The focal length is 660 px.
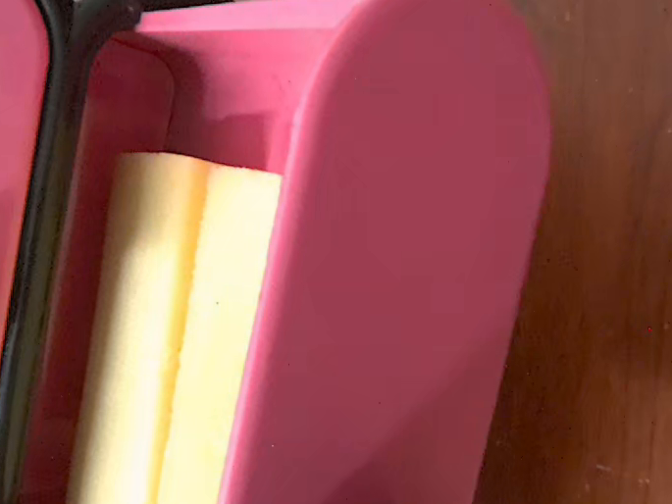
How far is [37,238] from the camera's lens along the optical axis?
0.186 m

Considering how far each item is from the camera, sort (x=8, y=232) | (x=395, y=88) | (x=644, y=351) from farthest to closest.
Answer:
(x=8, y=232) → (x=644, y=351) → (x=395, y=88)

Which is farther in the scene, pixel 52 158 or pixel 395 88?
pixel 52 158

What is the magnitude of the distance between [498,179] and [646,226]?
0.232ft

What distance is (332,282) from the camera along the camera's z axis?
88 mm

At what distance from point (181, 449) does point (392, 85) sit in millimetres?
113

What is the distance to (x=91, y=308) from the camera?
232mm

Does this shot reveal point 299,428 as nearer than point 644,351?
Yes

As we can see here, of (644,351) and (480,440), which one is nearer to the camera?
(480,440)

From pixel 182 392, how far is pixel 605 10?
14.1 centimetres

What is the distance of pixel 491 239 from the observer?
9.5cm

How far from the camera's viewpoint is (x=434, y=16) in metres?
0.085

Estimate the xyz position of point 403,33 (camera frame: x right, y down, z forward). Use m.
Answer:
(0.009, -0.026, 0.084)

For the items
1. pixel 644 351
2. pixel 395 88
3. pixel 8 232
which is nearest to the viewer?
pixel 395 88

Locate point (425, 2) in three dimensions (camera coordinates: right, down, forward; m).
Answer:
(0.012, -0.030, 0.084)

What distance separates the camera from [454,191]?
9.1 cm

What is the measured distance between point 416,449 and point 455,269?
0.026 m

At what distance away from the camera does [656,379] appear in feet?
0.455

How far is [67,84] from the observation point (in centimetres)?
18.3

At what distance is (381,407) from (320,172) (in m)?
0.033

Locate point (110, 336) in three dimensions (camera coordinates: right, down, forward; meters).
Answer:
(-0.069, 0.024, 0.214)

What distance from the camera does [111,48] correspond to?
0.717 ft

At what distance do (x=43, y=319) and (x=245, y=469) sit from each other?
122mm
